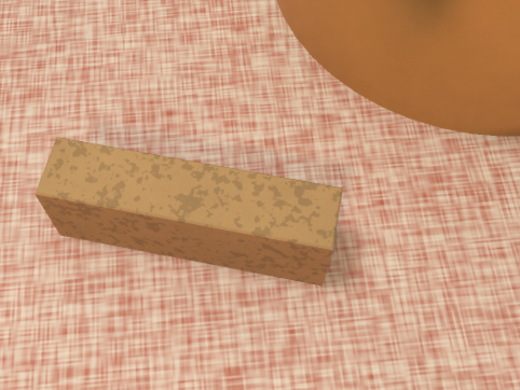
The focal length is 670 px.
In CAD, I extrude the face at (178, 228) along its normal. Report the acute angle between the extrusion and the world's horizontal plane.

approximately 0°

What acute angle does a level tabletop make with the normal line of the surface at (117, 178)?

approximately 90°

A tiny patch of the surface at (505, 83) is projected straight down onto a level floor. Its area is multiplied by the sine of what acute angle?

approximately 4°

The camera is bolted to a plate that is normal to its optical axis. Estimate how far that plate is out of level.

approximately 27°

